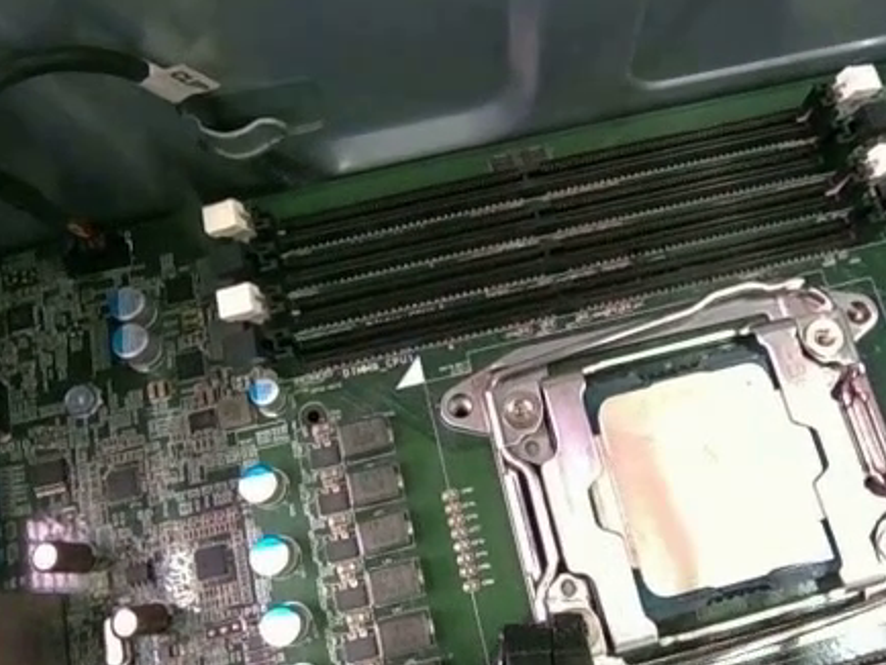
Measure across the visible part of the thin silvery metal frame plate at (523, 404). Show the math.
Actual span ≈ 7.3 cm
Edge pixels: (657, 319), (754, 652)
Apparent span = √((754 − 657)² + (652 − 319)²) = 347 px
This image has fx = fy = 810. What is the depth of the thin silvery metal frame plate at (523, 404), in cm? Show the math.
Depth = focal length × actual span ÷ apparent span = 810 × 7.3 ÷ 347 = 17.0 cm
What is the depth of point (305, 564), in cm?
17.1
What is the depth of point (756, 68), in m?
0.198
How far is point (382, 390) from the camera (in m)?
0.181
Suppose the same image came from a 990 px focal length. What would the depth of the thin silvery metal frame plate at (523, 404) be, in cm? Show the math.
Depth = focal length × actual span ÷ apparent span = 990 × 7.3 ÷ 347 = 20.8 cm
